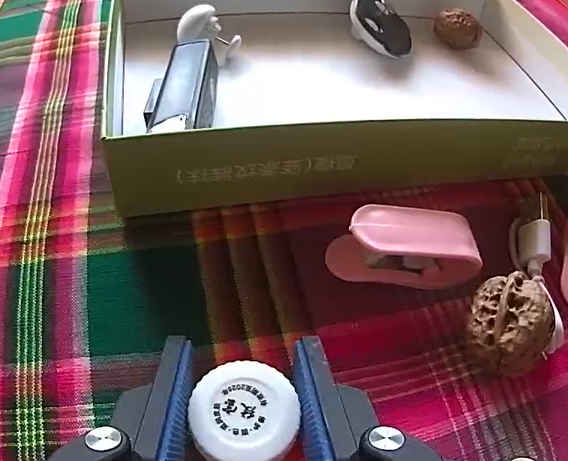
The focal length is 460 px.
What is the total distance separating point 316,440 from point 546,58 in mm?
257

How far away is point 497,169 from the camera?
179 millimetres

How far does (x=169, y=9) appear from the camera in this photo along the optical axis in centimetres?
23.3

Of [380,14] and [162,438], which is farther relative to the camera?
[380,14]

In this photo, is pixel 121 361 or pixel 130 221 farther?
pixel 130 221

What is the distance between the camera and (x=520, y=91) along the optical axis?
23.9 cm

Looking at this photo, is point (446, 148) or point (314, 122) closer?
point (314, 122)

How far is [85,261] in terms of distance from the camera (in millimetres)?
142

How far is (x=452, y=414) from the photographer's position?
0.412 ft

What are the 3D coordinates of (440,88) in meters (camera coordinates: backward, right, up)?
(-0.225, 0.082, 0.073)

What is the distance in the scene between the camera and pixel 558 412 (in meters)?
0.127

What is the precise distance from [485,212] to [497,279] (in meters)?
0.051

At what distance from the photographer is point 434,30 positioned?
0.253 meters

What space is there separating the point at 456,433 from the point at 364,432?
0.184 ft

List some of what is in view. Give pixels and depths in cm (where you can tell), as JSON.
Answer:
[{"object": "white round ribbed bottle cap", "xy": [244, 414], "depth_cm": 10.2}, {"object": "white cable", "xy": [535, 241]}]

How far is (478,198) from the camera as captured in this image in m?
0.181

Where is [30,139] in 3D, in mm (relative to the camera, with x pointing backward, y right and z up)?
(-174, -107, 39)

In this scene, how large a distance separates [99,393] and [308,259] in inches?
3.08
